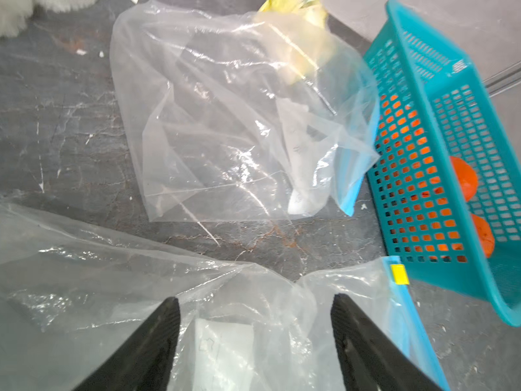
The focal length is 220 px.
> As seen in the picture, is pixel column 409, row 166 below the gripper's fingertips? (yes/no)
no
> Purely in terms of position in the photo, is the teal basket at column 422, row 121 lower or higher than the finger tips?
higher
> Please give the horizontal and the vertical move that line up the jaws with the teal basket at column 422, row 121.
right by 18.7 cm, then up by 4.0 cm
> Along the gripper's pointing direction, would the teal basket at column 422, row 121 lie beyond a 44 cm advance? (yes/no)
no
